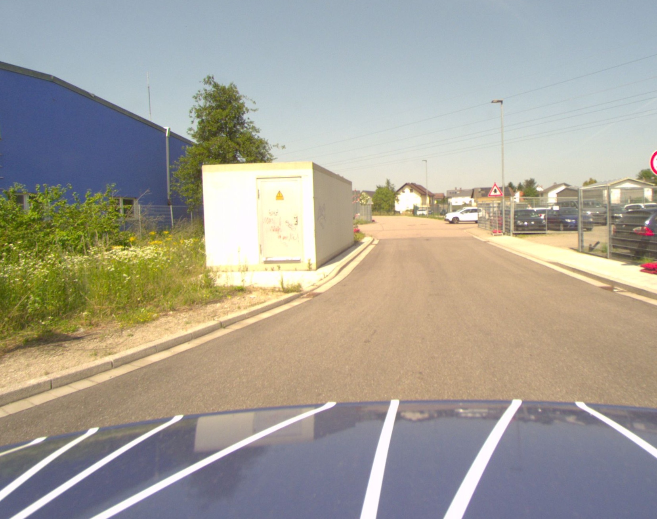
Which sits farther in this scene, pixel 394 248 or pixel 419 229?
pixel 419 229

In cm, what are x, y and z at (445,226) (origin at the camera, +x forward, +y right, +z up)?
(2900, 1002, 273)

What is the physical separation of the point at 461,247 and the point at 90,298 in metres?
13.1

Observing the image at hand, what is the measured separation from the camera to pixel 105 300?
7012 mm

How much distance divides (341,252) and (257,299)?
20.0 ft

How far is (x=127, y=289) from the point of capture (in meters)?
7.05

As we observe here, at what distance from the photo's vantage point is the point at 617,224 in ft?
27.2

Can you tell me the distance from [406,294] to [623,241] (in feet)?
20.4

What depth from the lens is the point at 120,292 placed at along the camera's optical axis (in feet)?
23.2

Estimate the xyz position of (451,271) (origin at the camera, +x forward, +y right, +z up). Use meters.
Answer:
(9.76, 3.50, -0.34)

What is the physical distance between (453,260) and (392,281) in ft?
12.5

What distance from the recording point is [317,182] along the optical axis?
33.3 feet

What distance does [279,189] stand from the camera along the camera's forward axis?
976 cm

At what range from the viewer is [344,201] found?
46.5ft

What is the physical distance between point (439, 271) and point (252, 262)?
5.11 m

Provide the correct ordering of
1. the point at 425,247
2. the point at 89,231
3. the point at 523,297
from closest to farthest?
1. the point at 523,297
2. the point at 89,231
3. the point at 425,247

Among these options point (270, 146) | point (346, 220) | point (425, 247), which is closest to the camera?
point (346, 220)

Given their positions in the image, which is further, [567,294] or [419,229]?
[419,229]

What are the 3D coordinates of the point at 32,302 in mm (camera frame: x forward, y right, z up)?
(6898, -4591, -614)

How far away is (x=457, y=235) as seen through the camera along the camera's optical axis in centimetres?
2132

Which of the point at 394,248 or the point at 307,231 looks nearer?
the point at 307,231

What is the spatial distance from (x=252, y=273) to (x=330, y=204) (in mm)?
3323

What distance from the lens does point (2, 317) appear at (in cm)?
594
